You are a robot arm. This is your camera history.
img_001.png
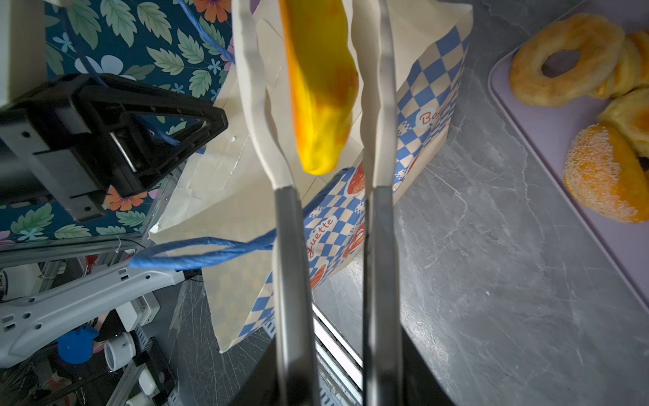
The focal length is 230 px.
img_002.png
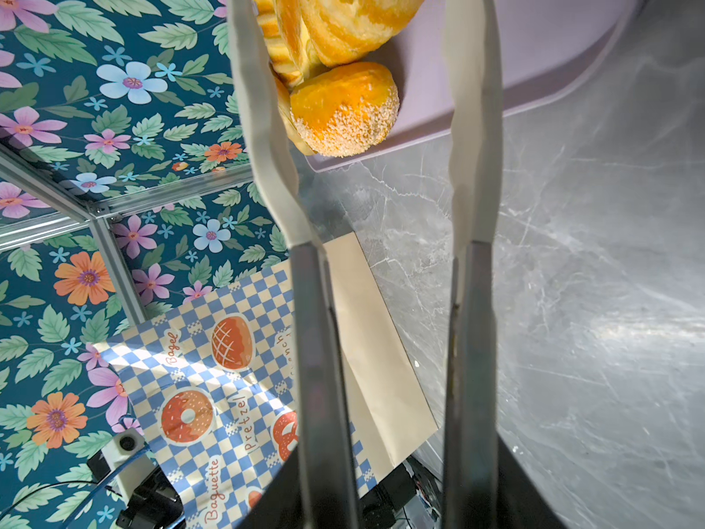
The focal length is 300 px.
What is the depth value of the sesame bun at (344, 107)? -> The z-distance from the camera to the sesame bun at (344, 107) is 0.189 m.
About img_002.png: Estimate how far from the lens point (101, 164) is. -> The camera sees point (101, 164) at a depth of 0.698 m.
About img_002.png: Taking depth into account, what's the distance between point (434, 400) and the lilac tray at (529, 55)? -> From point (434, 400) to the lilac tray at (529, 55) it is 0.355 m.
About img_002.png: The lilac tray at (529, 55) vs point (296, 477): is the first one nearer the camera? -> nope
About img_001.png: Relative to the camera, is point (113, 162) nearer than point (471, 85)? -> yep
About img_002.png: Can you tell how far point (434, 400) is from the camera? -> The estimated depth of point (434, 400) from the camera is 0.370 m.
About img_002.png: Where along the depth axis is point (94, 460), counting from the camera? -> Point (94, 460) sits 0.444 m from the camera.
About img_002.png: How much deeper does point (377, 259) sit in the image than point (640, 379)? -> Measured from the camera, point (377, 259) sits behind point (640, 379) by 0.237 m.
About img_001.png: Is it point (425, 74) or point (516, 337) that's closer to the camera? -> Checking point (425, 74) against point (516, 337), the one with less depth is point (425, 74).
